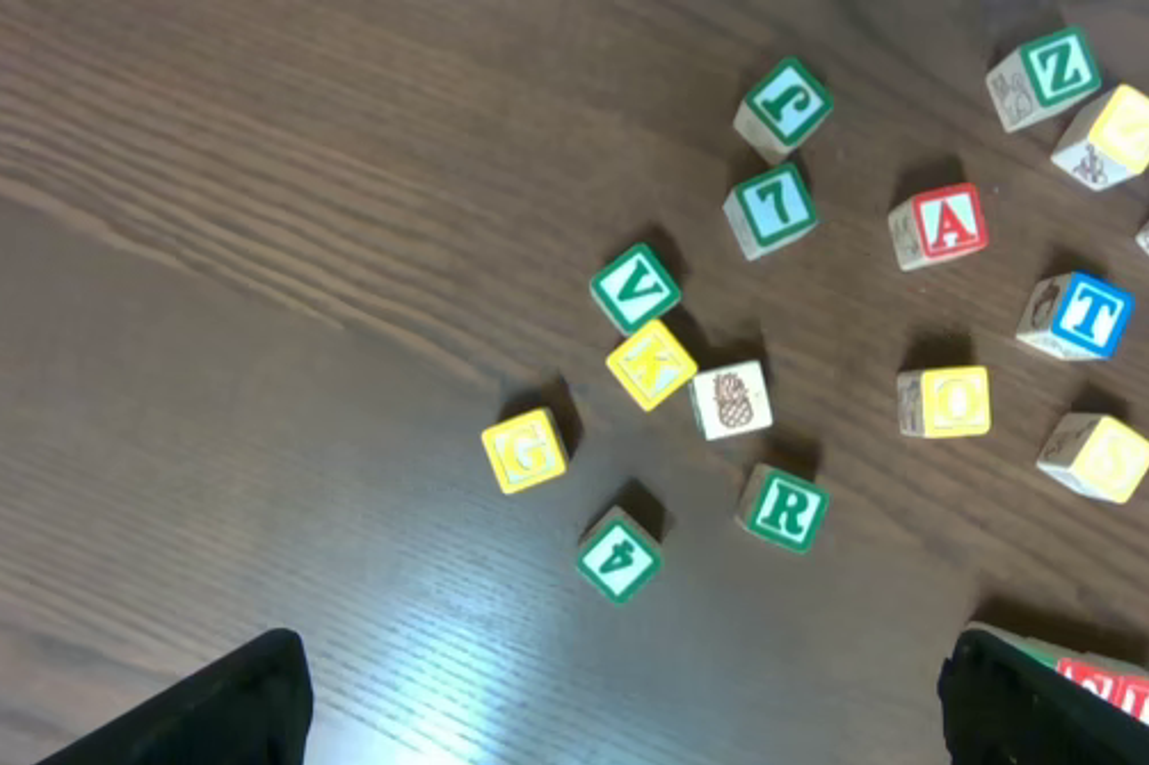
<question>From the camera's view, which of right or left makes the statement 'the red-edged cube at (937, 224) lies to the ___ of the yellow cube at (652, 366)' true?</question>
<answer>right</answer>
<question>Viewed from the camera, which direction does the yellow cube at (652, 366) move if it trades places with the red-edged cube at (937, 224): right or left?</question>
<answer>right</answer>
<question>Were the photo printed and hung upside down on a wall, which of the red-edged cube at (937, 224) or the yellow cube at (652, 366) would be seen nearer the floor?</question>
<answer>the red-edged cube</answer>
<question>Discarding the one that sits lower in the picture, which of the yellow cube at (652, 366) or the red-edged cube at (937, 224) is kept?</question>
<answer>the red-edged cube</answer>
